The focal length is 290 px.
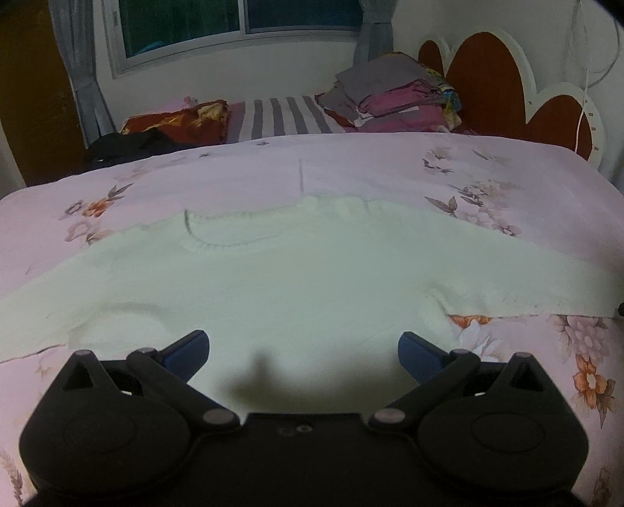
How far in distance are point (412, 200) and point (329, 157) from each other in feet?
0.50

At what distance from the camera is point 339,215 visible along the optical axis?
1.102 feet

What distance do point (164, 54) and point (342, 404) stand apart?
2.01 m

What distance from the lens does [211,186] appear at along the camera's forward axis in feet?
1.27

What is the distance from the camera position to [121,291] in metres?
0.26

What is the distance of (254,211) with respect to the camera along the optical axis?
13.49 inches

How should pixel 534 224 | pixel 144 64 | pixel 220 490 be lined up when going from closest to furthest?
1. pixel 220 490
2. pixel 534 224
3. pixel 144 64

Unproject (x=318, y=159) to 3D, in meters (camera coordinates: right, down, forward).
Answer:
(0.019, -0.163, 0.429)

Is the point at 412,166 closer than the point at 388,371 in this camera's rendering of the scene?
No

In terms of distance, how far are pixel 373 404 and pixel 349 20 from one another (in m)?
2.02

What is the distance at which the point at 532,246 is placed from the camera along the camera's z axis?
0.30m

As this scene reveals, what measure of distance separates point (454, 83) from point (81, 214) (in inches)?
66.11

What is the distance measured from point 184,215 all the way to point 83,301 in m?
0.17

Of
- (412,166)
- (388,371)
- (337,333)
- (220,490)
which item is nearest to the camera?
(220,490)

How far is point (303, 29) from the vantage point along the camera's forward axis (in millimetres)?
1359

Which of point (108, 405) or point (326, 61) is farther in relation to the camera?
point (326, 61)

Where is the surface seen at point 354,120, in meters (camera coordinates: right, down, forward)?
(0.226, -0.671, 1.217)

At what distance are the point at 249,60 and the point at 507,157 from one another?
161.1cm

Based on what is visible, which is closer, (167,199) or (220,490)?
(220,490)

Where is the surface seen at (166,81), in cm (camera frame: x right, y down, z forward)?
(-87.6, -115.5, 140.8)

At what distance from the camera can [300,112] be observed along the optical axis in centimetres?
137.6

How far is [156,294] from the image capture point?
0.26 metres

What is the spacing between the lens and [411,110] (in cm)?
111.7
